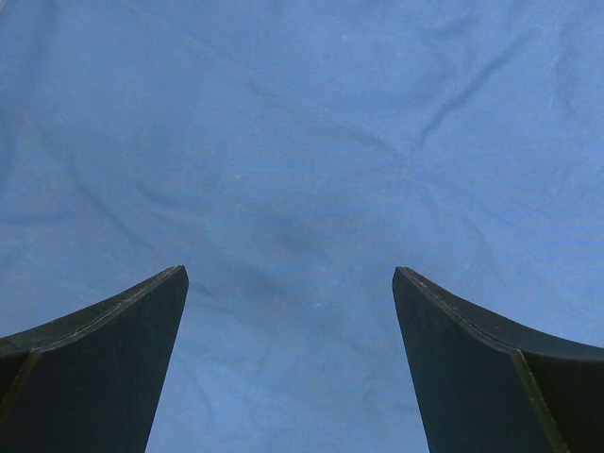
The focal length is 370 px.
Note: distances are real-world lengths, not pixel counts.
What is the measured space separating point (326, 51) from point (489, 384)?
0.213 meters

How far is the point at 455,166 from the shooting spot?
22.9 cm

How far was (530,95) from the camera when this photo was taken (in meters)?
0.224

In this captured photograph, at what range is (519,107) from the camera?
8.84 inches

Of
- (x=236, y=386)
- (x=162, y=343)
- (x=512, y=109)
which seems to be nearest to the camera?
(x=162, y=343)

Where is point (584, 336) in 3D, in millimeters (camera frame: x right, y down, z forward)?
(177, 66, 230)

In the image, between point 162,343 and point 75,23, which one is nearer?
point 162,343

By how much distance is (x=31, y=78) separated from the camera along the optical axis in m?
0.244

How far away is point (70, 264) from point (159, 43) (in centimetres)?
15.8

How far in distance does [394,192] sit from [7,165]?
25.9 centimetres

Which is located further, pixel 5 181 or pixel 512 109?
pixel 5 181

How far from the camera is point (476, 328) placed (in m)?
0.084

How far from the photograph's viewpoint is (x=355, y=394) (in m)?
0.241

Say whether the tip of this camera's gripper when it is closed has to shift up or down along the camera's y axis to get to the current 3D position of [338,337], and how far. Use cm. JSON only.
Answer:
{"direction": "down", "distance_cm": 5.0}

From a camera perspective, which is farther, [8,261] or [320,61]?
[8,261]

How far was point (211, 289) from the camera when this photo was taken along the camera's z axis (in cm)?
24.2

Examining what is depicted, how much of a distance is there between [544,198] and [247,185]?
0.185 metres

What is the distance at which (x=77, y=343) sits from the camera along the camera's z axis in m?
0.079

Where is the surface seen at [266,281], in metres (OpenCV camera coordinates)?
(-0.025, 0.033, 0.240)

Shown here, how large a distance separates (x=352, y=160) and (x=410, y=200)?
44 mm

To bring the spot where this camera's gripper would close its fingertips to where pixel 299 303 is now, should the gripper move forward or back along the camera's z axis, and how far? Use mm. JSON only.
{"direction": "forward", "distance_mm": 90}

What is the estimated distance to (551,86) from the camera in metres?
0.223

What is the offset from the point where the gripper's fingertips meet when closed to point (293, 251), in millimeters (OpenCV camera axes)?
(-1, -6, 89)

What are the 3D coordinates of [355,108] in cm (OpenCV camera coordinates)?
(3.2, -7.7, 23.0)

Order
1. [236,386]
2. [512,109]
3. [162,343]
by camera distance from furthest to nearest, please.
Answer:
1. [236,386]
2. [512,109]
3. [162,343]

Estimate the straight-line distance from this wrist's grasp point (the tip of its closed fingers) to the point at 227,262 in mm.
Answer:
101

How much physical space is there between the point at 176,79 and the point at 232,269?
5.03 inches
